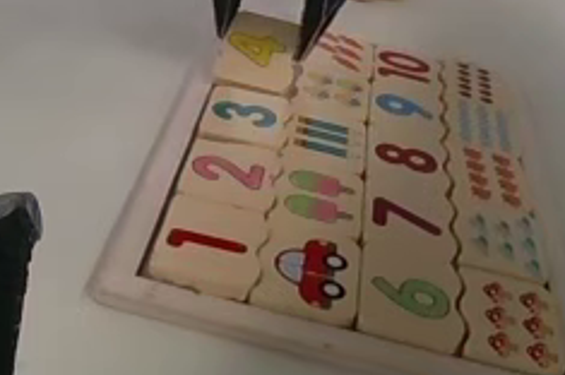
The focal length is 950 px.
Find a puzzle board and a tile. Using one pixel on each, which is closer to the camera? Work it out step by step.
Puzzle board: at (342, 207), depth ≈ 28.1 cm
Tile: at (207, 243), depth ≈ 25.0 cm
Comparison: 25.0 < 28.1
Closer to the camera: tile
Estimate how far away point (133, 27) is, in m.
0.354
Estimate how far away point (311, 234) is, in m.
0.266
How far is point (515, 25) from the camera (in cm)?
46.5
